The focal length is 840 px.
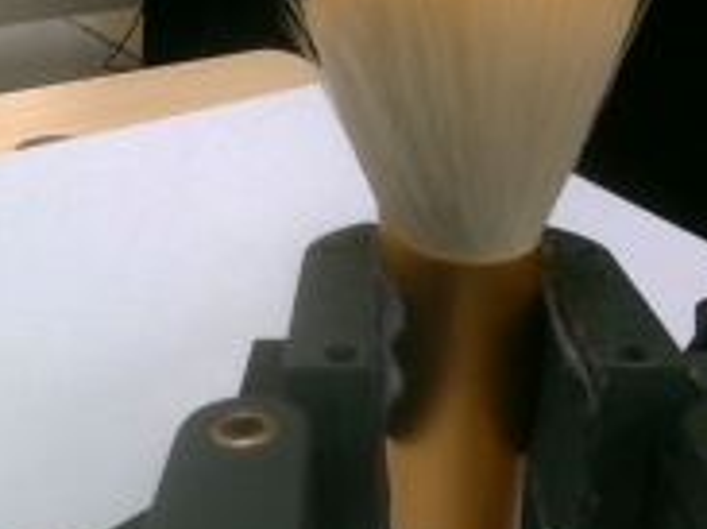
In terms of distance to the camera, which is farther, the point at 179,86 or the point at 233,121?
the point at 179,86

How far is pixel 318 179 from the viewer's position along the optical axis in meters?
0.471

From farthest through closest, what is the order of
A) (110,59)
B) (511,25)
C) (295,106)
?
(110,59)
(295,106)
(511,25)

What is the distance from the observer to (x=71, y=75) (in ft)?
6.237

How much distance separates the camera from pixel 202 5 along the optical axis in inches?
56.13

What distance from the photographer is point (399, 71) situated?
80mm

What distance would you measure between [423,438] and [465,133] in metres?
0.034

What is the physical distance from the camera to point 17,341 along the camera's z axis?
32.1 cm

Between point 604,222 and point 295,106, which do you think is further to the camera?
point 295,106

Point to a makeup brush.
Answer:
(461,260)

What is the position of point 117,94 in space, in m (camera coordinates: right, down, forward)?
(-0.155, -0.112, 0.552)

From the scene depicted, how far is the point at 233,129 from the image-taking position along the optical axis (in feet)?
1.654

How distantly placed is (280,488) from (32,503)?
0.229 m

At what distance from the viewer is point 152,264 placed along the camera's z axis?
1.241 ft

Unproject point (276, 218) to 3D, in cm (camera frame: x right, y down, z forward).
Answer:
(-3.9, -2.4, 42.9)

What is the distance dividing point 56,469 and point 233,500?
23.7cm

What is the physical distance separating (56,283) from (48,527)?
123 millimetres

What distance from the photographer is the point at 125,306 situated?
0.350 m
